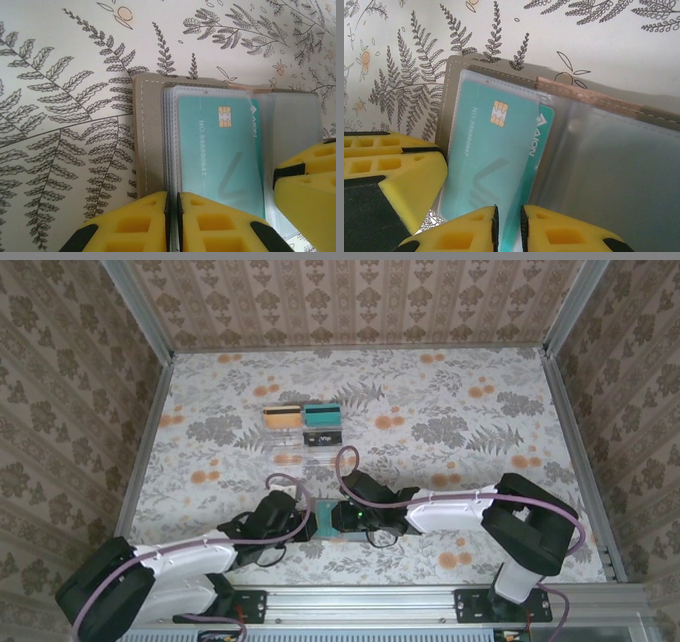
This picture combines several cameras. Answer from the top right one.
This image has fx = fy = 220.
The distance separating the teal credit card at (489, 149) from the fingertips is 3.2 centimeters.
